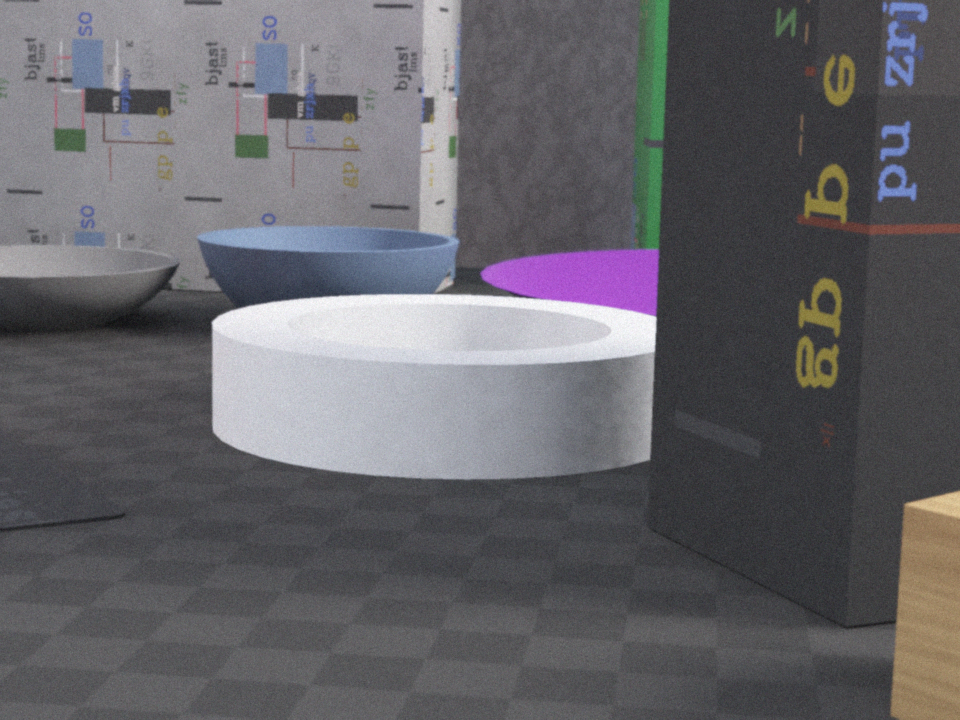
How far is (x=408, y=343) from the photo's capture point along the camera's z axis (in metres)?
0.455

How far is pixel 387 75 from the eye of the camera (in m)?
0.623

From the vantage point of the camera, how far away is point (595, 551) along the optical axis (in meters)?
0.315

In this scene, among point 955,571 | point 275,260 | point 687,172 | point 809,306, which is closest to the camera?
point 955,571

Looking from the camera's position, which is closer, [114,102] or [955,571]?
[955,571]

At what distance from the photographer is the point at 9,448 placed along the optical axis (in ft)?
1.252

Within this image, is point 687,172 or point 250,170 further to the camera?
point 250,170

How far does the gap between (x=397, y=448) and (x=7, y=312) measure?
0.676 ft

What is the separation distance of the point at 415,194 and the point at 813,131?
1.184 ft

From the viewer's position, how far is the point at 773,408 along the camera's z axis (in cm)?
28.9

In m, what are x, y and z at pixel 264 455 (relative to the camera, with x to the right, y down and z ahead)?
(-0.046, 0.021, 0.382)

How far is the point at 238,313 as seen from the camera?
0.428 metres

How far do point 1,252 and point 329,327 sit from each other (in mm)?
203

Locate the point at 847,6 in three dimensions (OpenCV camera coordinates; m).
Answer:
(0.055, -0.053, 0.266)

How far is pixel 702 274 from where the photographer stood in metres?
0.308

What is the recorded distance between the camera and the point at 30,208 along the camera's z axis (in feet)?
2.162

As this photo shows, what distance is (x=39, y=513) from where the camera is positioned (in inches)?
12.92

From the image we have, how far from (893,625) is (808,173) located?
0.072m

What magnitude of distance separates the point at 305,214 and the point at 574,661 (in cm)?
40.0

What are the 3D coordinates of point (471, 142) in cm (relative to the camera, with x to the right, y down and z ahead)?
(-2.2, -55.6, 454.7)

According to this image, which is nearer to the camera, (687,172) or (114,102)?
(687,172)

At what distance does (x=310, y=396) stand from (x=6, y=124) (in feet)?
1.081

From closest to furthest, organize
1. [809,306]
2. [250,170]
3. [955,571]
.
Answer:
1. [955,571]
2. [809,306]
3. [250,170]
